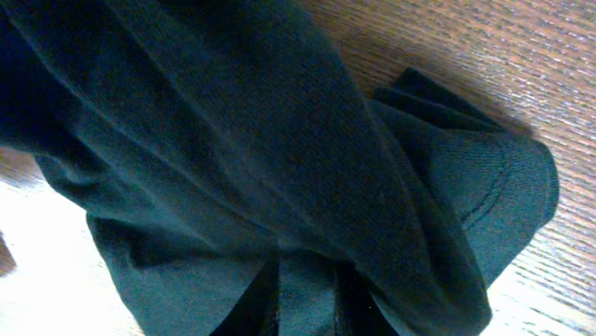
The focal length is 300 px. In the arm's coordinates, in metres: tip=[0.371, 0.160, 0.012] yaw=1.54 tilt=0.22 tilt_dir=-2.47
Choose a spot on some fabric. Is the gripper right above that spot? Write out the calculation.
Fabric: pixel (307, 209)
Spot straight below the gripper: (303, 243)
Gap right in the picture ≈ 0.005 m
Gap up in the picture ≈ 0.028 m
Picture right, in the arm's axes = (cos(yaw), sin(yaw)) = (cos(1.54), sin(1.54)) = (0.031, 1.000)
Picture up, in the arm's axes = (-sin(yaw), cos(yaw)) = (-1.000, 0.031)
Move = gap right × picture right + gap up × picture up = 0.005 × (0.031, 1.000) + 0.028 × (-1.000, 0.031) = (-0.028, 0.006) m
Goal = tip + move = (0.371, 0.160) + (-0.028, 0.006) = (0.343, 0.166) m
Distance to move = √((-0.028)² + 0.006²) = 0.029 m
Lined up (within 0.02 m)? 0.029 ≥ 0.02, so no
